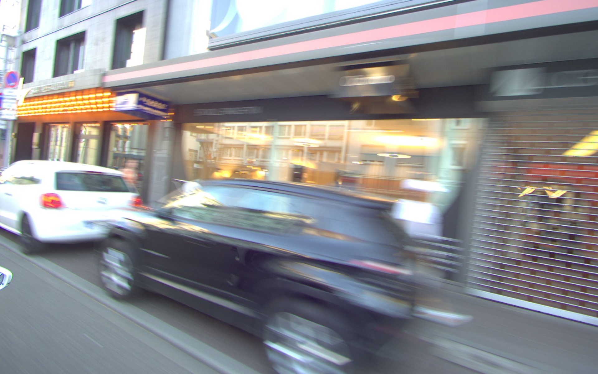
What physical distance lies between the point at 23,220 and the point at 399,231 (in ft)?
19.0

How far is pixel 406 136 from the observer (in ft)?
25.3

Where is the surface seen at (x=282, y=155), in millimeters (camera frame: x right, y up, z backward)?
(-462, 959, -7803)

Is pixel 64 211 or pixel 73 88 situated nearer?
pixel 64 211

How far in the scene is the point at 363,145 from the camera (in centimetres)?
996

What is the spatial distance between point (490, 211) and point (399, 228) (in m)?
3.56

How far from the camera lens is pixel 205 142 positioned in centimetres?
1080

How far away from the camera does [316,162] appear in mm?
17754

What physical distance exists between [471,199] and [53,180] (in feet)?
21.9

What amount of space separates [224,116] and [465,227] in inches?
250

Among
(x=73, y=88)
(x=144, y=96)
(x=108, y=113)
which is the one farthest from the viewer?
(x=108, y=113)

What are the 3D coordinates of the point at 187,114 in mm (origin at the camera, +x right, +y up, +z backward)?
(-3390, 2335, -9203)

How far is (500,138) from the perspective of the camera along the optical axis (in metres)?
5.97

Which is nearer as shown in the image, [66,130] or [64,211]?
[64,211]

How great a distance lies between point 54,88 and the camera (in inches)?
387

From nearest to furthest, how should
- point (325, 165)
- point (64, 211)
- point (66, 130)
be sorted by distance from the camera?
point (64, 211), point (66, 130), point (325, 165)

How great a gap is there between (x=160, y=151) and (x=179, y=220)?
777 centimetres

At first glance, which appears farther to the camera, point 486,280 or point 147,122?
point 147,122

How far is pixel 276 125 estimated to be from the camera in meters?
7.69

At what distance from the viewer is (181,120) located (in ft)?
30.6

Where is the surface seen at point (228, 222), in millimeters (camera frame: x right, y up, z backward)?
(-661, -237, -2831)

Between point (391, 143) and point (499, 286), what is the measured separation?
4.49 meters

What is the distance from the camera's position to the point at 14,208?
16.6 ft
